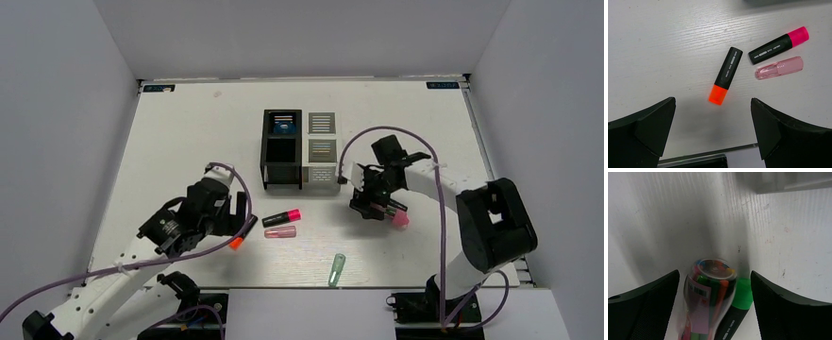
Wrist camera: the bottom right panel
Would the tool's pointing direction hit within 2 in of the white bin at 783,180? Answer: no
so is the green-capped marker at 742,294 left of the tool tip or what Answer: no
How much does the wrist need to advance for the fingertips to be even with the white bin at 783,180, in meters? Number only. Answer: 0.045
